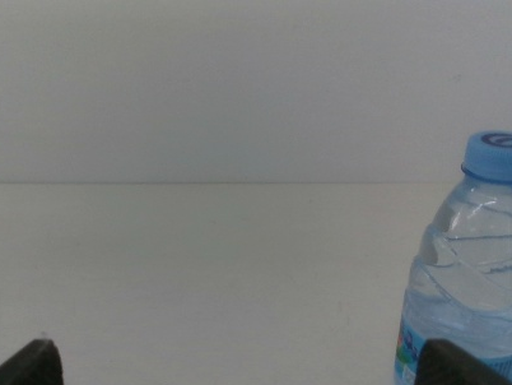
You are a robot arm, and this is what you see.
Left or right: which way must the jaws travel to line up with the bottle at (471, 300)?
Looks like right.
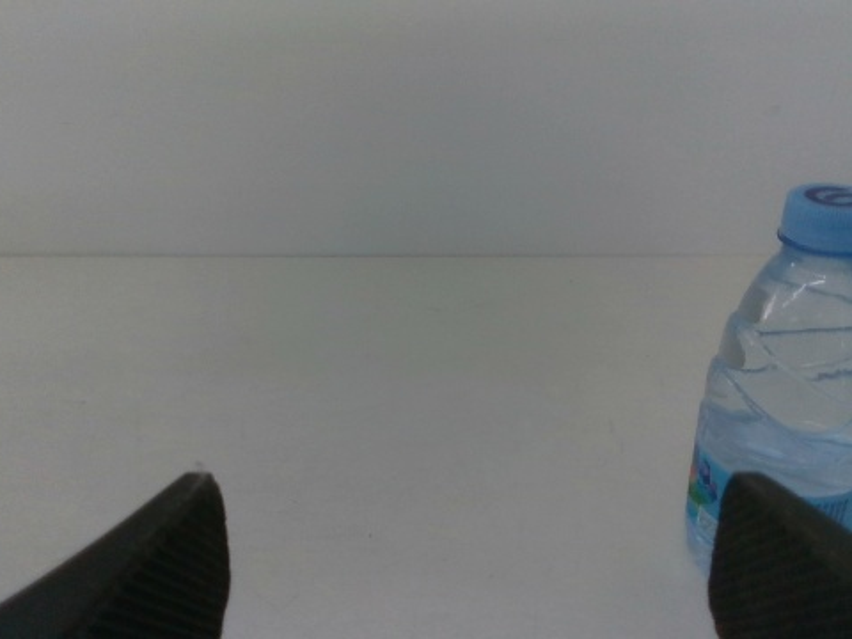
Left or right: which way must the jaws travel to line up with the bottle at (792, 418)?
Looks like right.
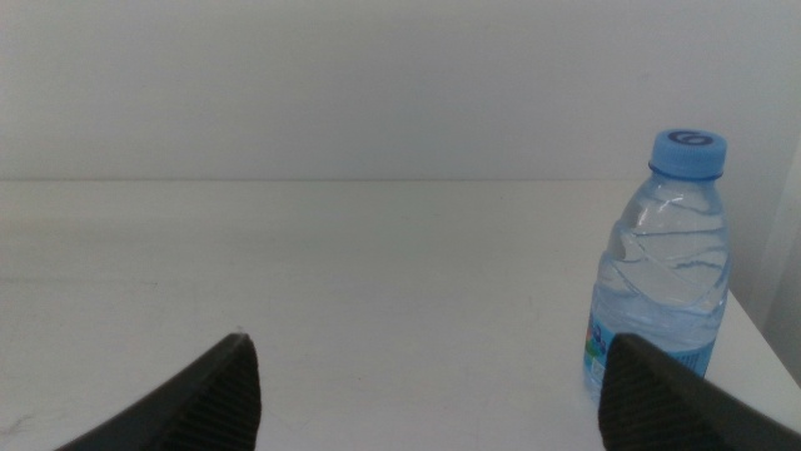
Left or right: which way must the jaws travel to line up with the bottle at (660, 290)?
Looks like right.
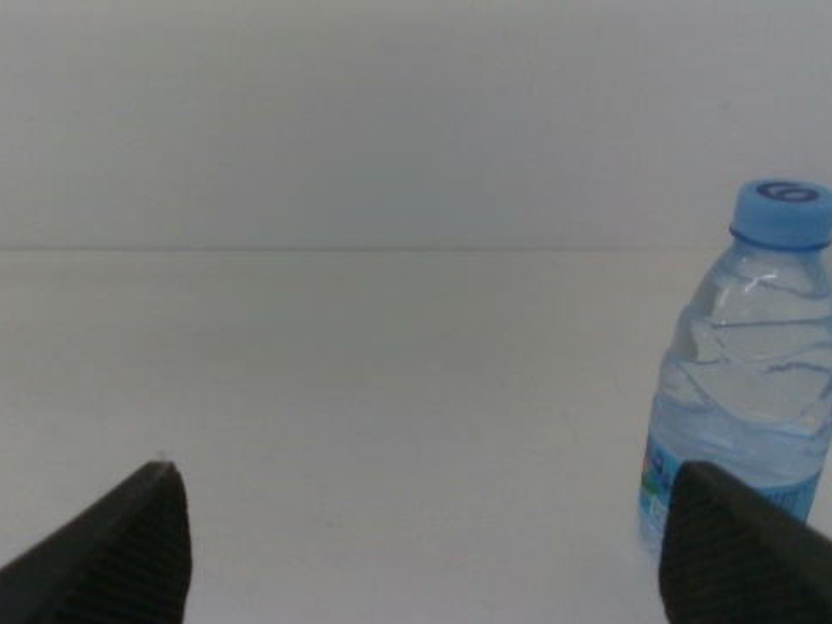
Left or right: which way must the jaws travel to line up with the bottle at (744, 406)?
Looks like right.
